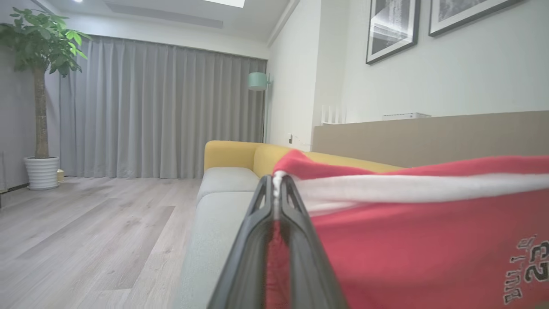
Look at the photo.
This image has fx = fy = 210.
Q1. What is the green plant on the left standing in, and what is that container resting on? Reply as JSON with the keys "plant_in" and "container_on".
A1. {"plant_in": "white pot", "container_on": "wood floor"}

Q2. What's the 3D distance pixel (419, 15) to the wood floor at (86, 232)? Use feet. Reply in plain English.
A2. I get 8.5 feet.

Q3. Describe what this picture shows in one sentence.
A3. A gripper holds a red and white piece of fabric over a sofa in a living room with grey curtains, a wood floor and a tall potted plant.

